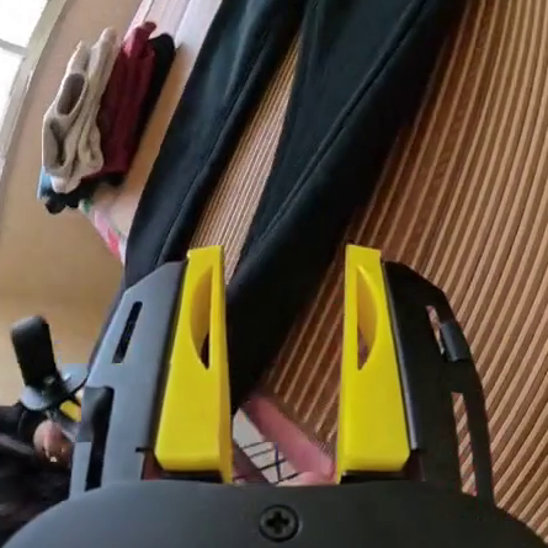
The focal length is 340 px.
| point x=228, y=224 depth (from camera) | 33.6 cm. |
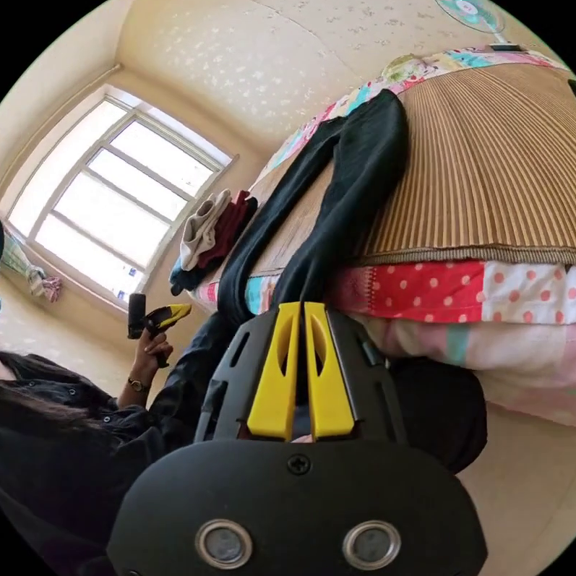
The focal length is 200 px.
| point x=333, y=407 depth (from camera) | 6.0 cm. |
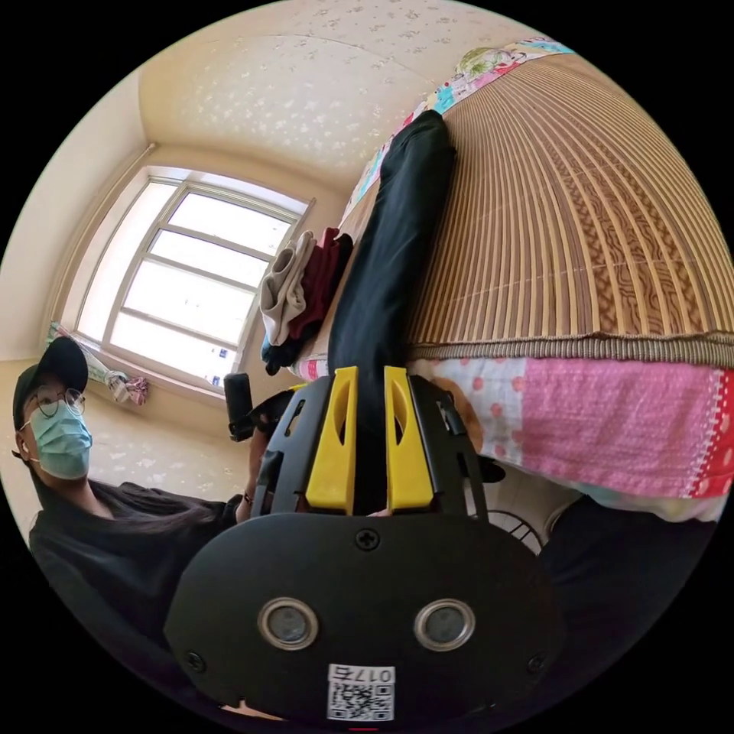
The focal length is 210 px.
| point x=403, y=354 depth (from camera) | 17.7 cm. |
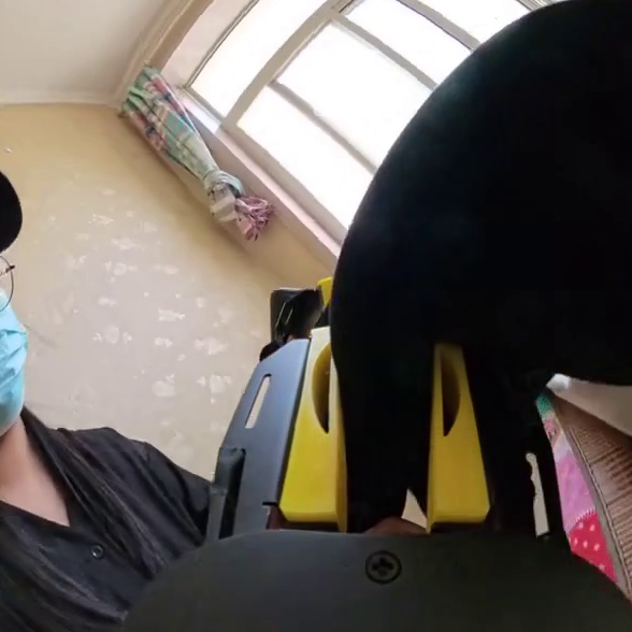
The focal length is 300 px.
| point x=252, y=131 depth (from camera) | 144.5 cm. |
